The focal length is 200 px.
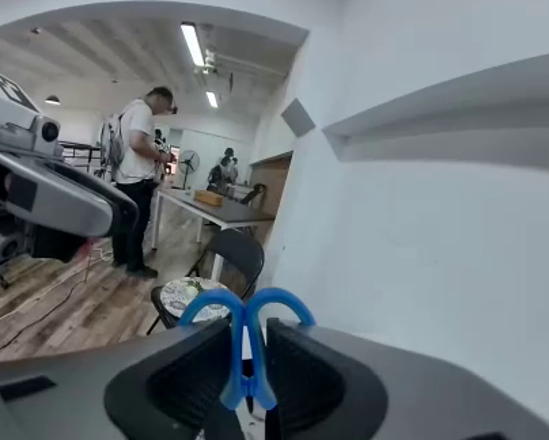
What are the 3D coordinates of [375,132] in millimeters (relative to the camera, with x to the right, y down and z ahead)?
(462, -390, 855)

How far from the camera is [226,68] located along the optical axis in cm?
282.9

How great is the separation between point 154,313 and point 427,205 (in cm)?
171.2

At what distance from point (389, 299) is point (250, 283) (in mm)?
643

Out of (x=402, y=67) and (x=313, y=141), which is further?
(x=313, y=141)

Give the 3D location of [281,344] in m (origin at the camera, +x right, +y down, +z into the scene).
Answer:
(0.005, 0.057, 0.086)

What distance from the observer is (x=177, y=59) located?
3224 millimetres

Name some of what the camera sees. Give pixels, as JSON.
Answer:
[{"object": "scissors", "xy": [245, 344]}]

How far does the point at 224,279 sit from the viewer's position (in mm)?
2142

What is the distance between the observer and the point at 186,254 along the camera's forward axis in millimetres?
2424

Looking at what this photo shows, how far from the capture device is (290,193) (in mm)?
1356

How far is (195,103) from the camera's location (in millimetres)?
4416

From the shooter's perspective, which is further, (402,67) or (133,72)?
(133,72)

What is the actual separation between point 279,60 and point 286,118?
1.91 metres

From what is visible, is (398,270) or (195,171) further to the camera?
(195,171)

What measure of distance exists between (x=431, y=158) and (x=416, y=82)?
232mm

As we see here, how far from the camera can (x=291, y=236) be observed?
1230 mm

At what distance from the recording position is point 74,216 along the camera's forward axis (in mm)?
95
